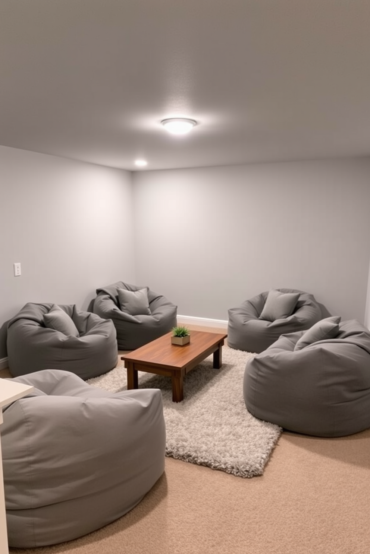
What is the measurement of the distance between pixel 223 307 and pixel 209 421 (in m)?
3.04

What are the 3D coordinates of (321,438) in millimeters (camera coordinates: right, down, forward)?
(984, 1164, 2963)

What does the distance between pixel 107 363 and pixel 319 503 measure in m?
2.53

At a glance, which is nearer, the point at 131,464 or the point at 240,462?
the point at 131,464

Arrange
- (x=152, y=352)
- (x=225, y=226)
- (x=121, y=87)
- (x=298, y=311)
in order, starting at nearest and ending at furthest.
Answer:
(x=121, y=87), (x=152, y=352), (x=298, y=311), (x=225, y=226)

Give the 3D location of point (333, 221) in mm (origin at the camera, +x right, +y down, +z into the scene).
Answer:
(1907, -717, 5281)

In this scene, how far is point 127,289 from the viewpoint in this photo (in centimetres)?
595

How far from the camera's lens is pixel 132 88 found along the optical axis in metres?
2.43

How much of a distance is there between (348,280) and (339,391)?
269cm

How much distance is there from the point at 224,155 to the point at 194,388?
2.73m

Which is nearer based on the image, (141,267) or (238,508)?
(238,508)

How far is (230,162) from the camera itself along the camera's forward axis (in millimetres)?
5480

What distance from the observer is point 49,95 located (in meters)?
2.58

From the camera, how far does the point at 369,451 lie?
2.77m

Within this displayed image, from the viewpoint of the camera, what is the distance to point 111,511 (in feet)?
6.92

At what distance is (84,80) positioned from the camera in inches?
90.8

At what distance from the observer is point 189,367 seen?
143 inches

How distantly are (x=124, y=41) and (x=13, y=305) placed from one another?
336 cm

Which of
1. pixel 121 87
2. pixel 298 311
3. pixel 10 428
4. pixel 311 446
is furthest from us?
pixel 298 311

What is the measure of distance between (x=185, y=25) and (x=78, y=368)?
3.19 meters

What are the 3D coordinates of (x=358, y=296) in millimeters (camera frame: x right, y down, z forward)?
(2217, 250, 5242)

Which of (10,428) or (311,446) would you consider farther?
(311,446)

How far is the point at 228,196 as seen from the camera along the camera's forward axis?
230 inches
